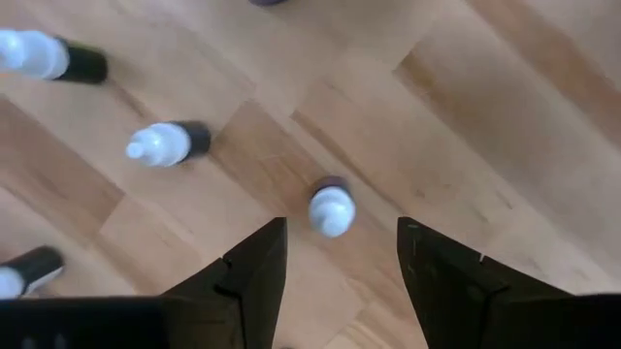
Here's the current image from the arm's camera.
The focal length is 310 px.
[request] The tiny white-capped bottle at (33,268) or the small bottle at (42,56), farther from camera?
[reply] That would be the tiny white-capped bottle.
[request] Could you tell me whether the white cap at (333,206) would fit into a gap 2 inches wide?
[reply] yes
